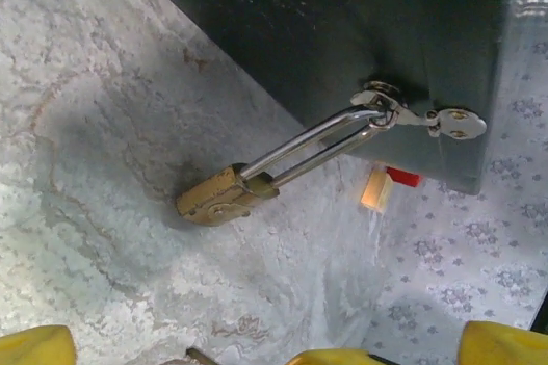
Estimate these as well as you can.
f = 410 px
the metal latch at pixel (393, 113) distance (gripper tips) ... 74 mm.
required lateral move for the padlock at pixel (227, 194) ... Left.
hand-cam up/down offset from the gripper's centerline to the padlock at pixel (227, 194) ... 14 mm up.
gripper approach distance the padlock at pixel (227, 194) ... 50 mm.
